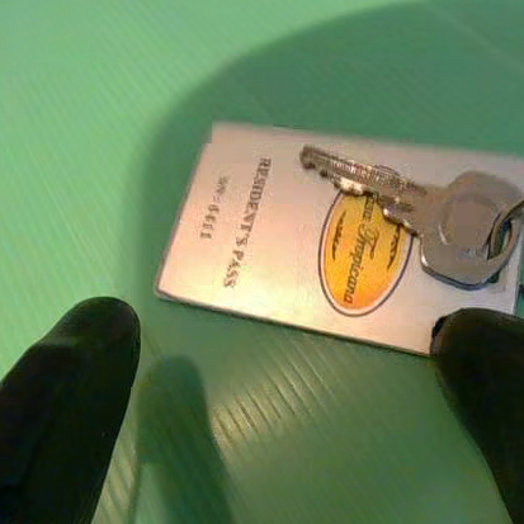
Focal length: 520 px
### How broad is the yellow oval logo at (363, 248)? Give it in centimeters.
1.9 centimeters

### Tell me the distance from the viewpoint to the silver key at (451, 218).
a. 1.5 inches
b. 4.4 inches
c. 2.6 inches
b

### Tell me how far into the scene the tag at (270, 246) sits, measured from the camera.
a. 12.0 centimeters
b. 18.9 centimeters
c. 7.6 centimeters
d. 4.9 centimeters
a

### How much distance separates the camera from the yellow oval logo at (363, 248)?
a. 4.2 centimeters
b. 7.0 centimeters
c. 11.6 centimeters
c

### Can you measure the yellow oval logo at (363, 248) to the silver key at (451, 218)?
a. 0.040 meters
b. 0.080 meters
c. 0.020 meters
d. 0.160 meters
c

